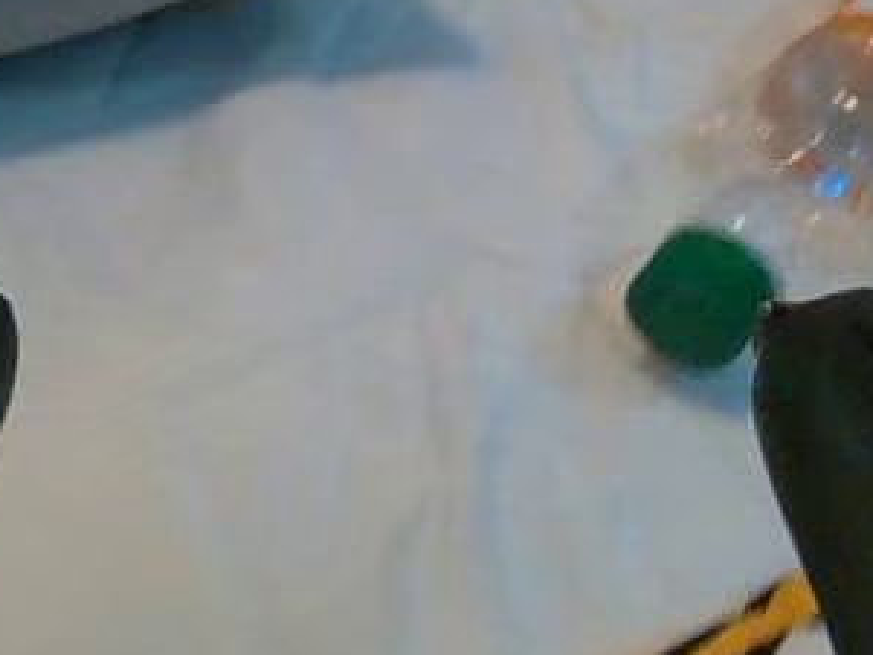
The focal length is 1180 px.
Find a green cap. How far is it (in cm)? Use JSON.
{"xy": [697, 299], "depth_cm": 26.0}
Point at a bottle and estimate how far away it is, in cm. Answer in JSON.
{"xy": [865, 120], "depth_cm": 29.2}
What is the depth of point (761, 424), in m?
0.102
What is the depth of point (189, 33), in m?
0.389
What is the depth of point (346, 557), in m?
0.262
